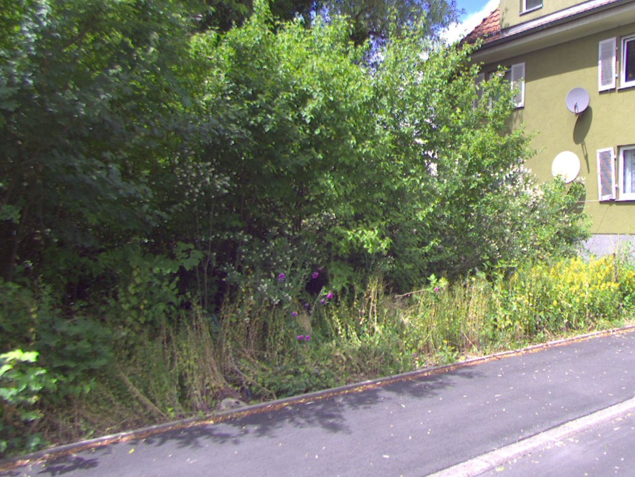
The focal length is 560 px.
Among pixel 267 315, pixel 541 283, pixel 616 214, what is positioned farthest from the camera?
pixel 616 214

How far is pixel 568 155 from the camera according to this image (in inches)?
553

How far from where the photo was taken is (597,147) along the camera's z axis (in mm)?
13752

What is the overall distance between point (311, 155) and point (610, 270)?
5.54m

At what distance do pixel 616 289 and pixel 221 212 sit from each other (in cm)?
596

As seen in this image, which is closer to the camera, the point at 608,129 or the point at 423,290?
the point at 423,290

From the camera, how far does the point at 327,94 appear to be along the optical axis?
5.91 meters

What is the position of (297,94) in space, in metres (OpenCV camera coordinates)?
(-0.22, -1.62, 6.61)

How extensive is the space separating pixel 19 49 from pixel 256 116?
93.6 inches

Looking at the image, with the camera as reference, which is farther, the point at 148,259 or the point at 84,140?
the point at 148,259

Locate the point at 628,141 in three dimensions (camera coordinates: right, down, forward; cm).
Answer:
(773, -234, 1302)

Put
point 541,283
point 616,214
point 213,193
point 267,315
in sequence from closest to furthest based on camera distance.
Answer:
point 213,193
point 267,315
point 541,283
point 616,214

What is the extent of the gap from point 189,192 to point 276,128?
1.06 meters

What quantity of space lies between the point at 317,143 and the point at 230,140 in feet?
4.18

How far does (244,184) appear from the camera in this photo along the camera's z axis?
654 cm

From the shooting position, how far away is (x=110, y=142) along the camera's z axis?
4.77m

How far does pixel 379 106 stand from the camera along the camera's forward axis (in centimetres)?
689

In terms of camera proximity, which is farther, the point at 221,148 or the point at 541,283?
the point at 541,283

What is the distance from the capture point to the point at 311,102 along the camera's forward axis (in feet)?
19.9

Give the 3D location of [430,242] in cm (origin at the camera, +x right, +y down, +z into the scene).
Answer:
(163, 5, 793)

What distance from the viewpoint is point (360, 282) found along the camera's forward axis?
21.8 feet

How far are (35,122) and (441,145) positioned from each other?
5848mm

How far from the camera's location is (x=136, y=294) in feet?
17.6
